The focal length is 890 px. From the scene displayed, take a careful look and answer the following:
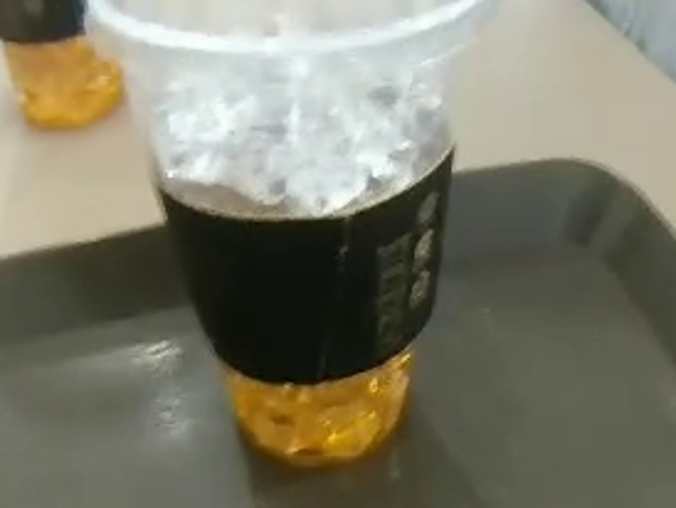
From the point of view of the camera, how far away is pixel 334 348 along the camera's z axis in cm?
22.6

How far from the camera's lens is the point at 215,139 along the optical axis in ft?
0.619

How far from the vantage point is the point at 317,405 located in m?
0.246

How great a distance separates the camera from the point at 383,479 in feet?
0.879

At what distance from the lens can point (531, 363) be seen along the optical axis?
30.3 cm

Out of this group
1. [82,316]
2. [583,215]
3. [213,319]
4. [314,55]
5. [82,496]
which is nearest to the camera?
[314,55]

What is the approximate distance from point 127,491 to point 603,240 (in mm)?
202

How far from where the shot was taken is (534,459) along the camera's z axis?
271mm

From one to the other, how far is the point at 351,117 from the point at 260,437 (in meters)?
0.119

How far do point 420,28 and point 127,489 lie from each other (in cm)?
17.3

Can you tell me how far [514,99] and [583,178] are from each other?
0.360 feet

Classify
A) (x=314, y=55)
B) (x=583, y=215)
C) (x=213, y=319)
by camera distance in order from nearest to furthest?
(x=314, y=55) < (x=213, y=319) < (x=583, y=215)

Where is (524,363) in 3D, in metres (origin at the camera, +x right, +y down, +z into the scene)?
(0.064, 0.038, 0.303)

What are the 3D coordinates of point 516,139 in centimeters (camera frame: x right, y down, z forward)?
(8.4, -5.5, 41.9)

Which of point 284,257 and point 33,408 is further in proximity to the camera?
point 33,408

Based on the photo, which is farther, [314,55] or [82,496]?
[82,496]

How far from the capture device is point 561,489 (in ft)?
0.860

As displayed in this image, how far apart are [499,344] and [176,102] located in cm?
16.7

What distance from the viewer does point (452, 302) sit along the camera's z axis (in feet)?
1.075

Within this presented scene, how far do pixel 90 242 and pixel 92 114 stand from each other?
0.140 meters

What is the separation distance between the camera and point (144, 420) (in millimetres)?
289

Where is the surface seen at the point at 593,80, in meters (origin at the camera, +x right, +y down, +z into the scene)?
(0.135, -0.096, 0.464)

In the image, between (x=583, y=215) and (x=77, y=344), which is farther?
(x=583, y=215)
